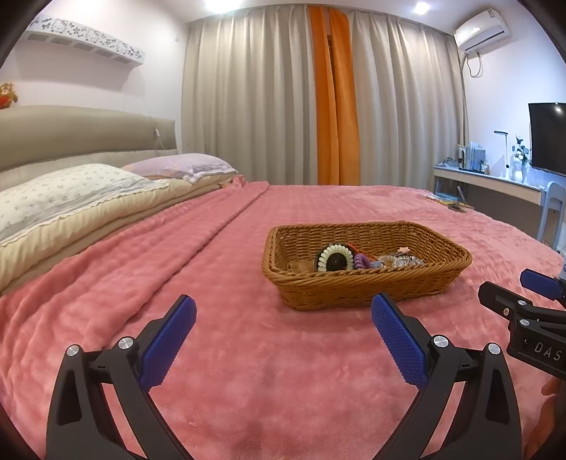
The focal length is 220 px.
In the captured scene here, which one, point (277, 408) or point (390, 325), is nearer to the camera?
point (390, 325)

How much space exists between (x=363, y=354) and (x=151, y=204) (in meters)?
0.64

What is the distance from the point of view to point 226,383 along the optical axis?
0.495 ft

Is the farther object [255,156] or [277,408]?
[255,156]

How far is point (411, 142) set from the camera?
183.6 cm

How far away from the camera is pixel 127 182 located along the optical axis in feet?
1.71

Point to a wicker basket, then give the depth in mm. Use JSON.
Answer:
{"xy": [363, 295], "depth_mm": 236}

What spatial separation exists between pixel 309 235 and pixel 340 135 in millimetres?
1832

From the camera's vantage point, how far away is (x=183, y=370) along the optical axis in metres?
0.16

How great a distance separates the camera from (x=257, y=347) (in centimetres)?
19.5

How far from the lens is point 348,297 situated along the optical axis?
238 millimetres

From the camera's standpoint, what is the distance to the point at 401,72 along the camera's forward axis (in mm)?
1592

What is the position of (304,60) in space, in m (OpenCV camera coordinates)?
(0.205, -1.676, 1.694)

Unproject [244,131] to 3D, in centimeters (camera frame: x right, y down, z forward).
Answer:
(-37.1, -94.7, 194.9)

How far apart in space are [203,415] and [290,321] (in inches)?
5.58

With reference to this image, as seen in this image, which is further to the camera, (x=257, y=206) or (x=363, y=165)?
(x=363, y=165)

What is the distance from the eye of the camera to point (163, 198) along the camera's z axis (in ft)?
2.07

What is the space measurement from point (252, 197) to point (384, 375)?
86.1 cm
